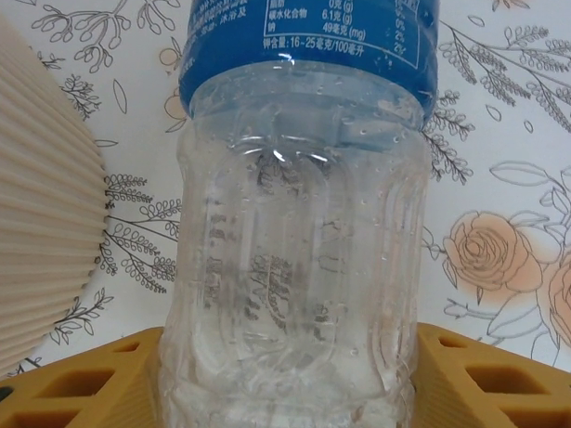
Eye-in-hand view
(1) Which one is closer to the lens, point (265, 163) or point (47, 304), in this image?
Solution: Point (265, 163)
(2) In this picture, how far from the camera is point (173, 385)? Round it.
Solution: 7 cm
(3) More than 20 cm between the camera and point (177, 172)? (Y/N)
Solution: N
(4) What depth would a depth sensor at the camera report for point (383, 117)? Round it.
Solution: 7 cm
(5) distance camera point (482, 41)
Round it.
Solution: 14 cm
